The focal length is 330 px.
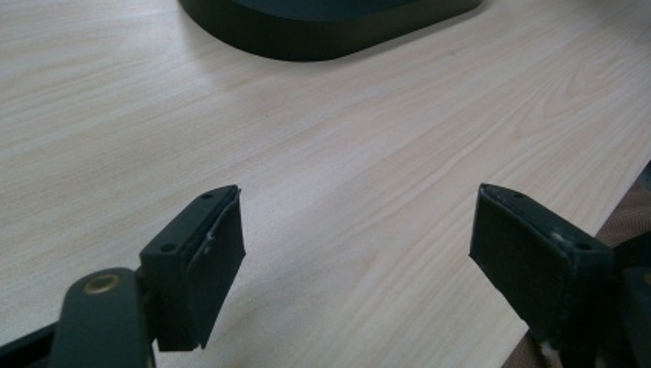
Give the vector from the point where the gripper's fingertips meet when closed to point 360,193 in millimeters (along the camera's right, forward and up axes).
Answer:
(8, 57, 1)

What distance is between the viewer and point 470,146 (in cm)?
20.4

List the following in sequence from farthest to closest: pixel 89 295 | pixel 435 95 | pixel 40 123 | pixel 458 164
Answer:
pixel 435 95, pixel 458 164, pixel 40 123, pixel 89 295

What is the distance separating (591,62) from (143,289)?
377mm

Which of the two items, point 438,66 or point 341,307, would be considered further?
point 438,66

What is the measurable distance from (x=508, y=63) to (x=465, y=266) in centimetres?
18.4

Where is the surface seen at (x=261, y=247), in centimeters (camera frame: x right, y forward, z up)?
(-2.7, 14.5, -2.8)

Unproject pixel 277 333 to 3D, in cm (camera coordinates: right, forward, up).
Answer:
(-1.8, 12.9, -5.9)

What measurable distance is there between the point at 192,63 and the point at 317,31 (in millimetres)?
74

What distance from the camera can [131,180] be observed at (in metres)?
0.147

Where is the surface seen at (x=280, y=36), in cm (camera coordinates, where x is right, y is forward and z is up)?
(-2.5, 19.1, 8.5)

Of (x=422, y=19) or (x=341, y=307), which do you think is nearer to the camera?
(x=341, y=307)

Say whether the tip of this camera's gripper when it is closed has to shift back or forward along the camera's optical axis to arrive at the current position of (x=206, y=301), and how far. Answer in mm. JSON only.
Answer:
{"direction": "back", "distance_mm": 38}

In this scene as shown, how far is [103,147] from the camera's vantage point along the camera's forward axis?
0.500 ft

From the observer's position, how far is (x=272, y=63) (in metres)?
0.204

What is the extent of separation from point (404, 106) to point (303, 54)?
71 millimetres

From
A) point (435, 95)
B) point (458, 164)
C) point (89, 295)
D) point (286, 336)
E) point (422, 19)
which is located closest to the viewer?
point (89, 295)

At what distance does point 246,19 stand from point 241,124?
0.062m

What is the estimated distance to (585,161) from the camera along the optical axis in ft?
0.726

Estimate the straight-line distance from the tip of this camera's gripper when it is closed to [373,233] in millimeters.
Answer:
53

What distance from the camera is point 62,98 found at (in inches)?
6.31

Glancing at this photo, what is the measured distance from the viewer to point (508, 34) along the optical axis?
28.4 cm

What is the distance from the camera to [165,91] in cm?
17.6

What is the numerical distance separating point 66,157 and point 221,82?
0.083 meters

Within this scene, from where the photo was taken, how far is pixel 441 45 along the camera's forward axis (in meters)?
0.253

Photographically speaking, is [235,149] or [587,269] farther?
[235,149]

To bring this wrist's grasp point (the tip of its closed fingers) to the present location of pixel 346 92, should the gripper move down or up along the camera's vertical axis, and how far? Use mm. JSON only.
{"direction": "up", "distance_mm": 62}
